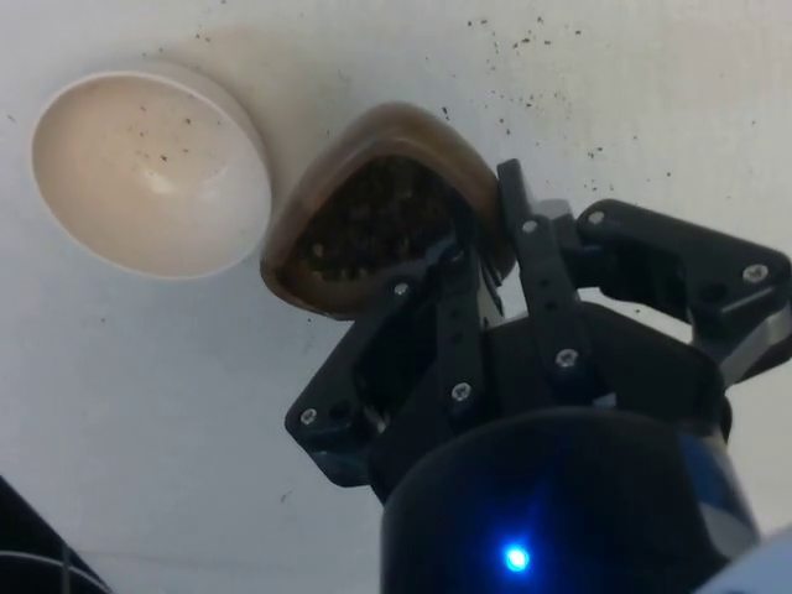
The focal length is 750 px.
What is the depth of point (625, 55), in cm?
38.3
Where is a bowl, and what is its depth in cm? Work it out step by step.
Pixel: (149, 170)
Edges: (44, 201), (262, 146)
Apparent size = sqrt((262 - 44)^2 + (201 - 146)^2) = 225 px
Actual size: about 11.9 cm
Depth = focal length * actual size / apparent size = 750 * 11.9 / 225 = 39.7 cm
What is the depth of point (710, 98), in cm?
39.6
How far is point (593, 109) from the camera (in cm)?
40.3
